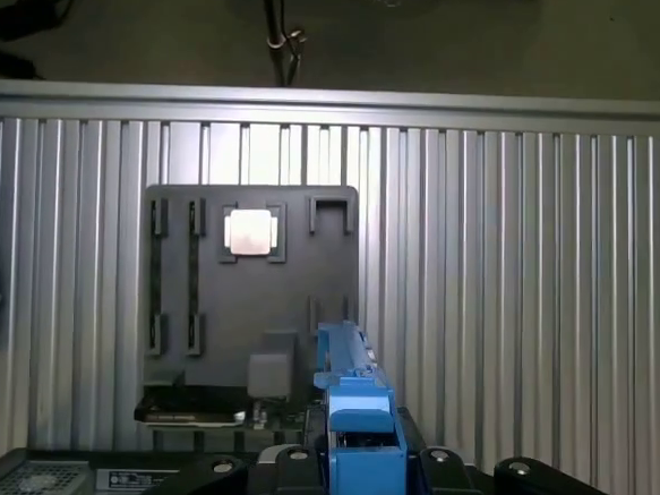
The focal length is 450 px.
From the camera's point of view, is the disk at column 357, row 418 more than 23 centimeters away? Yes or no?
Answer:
No.
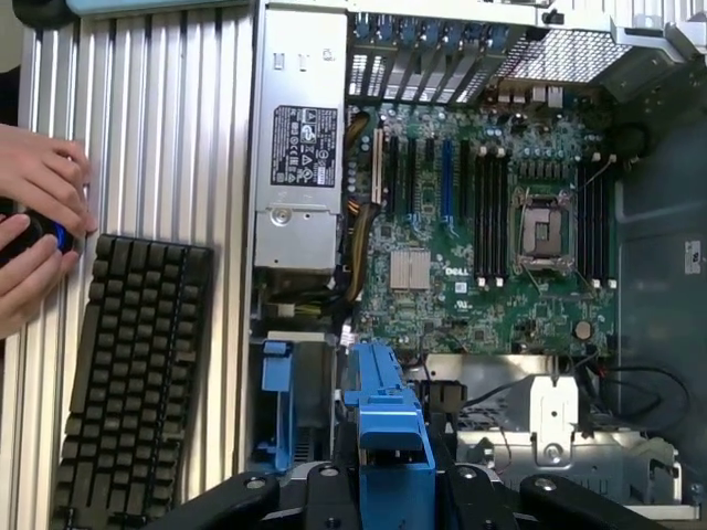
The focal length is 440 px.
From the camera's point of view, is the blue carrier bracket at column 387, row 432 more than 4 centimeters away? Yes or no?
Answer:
Yes.
